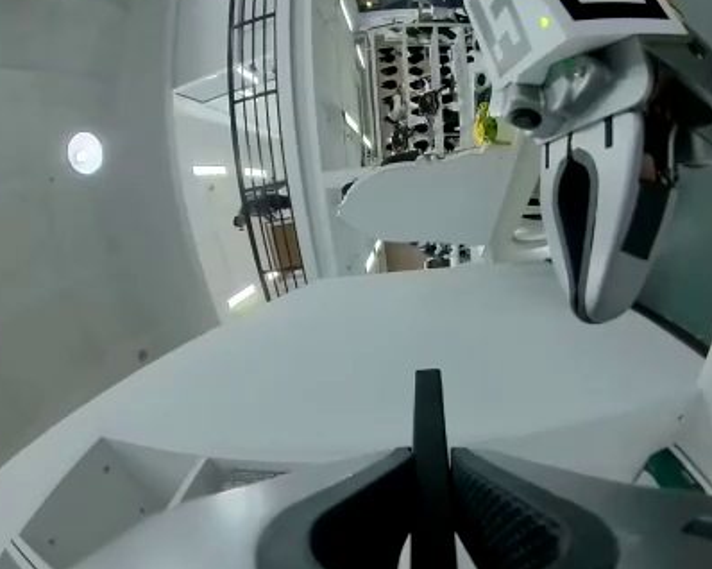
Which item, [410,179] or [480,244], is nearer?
[410,179]

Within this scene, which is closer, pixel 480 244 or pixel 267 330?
pixel 267 330

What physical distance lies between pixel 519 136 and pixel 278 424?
1.43 metres

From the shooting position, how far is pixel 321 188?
12.671 ft

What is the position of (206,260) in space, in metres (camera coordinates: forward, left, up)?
(5.104, 2.830, 0.484)

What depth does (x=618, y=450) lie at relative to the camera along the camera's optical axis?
26.1 cm

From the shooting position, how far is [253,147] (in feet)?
14.10

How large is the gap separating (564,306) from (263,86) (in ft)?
15.65

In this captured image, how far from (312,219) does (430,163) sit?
3.06 m

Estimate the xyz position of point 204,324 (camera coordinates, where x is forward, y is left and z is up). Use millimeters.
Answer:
(5076, 2904, -702)

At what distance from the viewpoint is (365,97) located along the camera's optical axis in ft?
15.61

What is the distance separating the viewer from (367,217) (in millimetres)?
1512

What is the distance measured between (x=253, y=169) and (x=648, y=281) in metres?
5.03

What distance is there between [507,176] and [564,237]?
133.3 centimetres

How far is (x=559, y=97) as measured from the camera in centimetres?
9.5

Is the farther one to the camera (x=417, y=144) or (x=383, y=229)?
(x=417, y=144)

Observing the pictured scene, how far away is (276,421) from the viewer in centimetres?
73.5

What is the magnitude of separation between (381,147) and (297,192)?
4.699 feet

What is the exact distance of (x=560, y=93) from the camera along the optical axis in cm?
9.3

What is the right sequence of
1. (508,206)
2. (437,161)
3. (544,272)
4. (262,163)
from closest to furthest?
1. (437,161)
2. (508,206)
3. (544,272)
4. (262,163)

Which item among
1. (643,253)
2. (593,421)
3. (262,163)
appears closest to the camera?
(643,253)

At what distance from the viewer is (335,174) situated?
148.53 inches

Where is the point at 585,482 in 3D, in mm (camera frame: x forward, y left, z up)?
(42, -57, -52)
